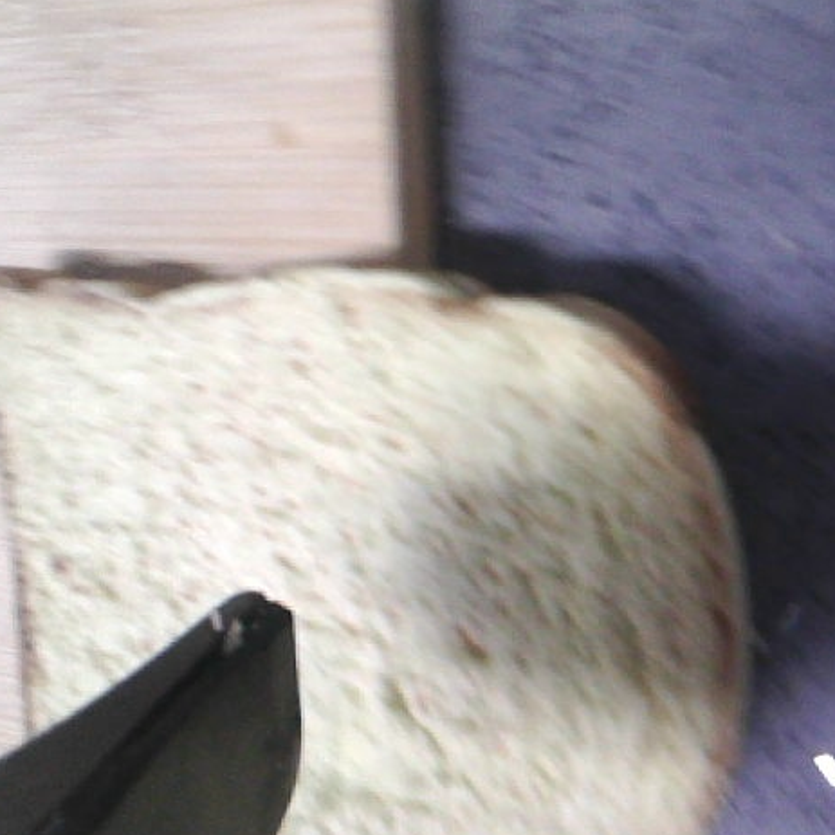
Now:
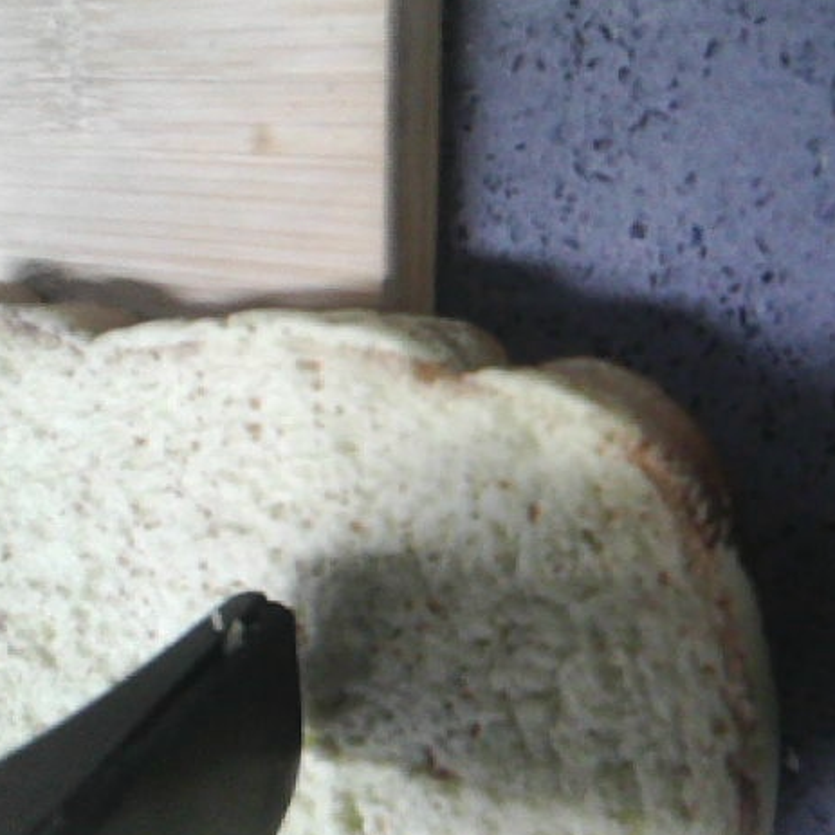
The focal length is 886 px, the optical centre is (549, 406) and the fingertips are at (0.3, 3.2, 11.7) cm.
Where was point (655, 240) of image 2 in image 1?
[614, 209]
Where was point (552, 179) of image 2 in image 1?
[524, 163]
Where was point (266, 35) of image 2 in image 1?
[279, 49]
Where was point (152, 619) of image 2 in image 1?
[211, 543]
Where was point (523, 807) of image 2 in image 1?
[546, 668]
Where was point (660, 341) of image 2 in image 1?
[628, 295]
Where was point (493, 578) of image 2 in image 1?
[510, 473]
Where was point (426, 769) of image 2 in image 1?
[459, 644]
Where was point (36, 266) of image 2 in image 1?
[79, 255]
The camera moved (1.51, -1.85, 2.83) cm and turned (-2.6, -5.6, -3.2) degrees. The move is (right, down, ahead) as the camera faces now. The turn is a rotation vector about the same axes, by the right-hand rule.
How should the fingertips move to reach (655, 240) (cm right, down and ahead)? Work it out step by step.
In image 1: (614, 209)
Lens distortion: small
With the camera's turn undone = (614, 209) rotated by (2.6, 5.6, 3.2) degrees = (716, 170)
Disparity in y = 170 - 240 = -70 px
Pixels from centre = 170 - 406 = -236 px
Depth = (focal length × move down - pixels from centre × move ahead) / disparity = (886 × (-1.85) - (-236) × 2.83) / (-70) = (-1639.1 - (-667.88)) / (-70) = -971.22 / (-70) = 13.9 cm
Right of the camera = (x - centre x) × depth / focal length = (655 - 549) × 13.9 / 886 = 1.7 cm
Down from the camera = (y - centre y) × depth / focal length = (240 - 406) × 13.9 / 886 = -2.6 cm
Offset = (right, down, depth) - fingertips = (1.7, -2.6, 13.9) - (0.3, 3.2, 11.7) = (1.4, -5.8, 2.2) cm
Between the fingers? no
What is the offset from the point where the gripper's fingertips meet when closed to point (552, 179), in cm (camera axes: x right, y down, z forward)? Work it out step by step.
In image 1: (524, 163)
Lens distortion: small
With the camera's turn undone = (524, 163) rotated by (2.6, 5.6, 3.2) degrees = (626, 120)
Disparity in x = 626 - 552 = 74 px
Pixels from centre = 626 - 549 = 77 px
Depth = (focal length × move right - pixels from centre × move ahead) / disparity = (886 × 1.51 - 77 × 2.83) / 74 = (1337.86 - 217.91) / 74 = 1119.95 / 74 = 15.1 cm
Right of the camera = (x - centre x) × depth / focal length = (552 - 549) × 15.1 / 886 = 0.1 cm
Down from the camera = (y - centre y) × depth / focal length = (179 - 406) × 15.1 / 886 = -3.9 cm
Offset = (right, down, depth) - fingertips = (0.1, -3.9, 15.1) - (0.3, 3.2, 11.7) = (-0.2, -7.1, 3.4) cm
Between the fingers? no
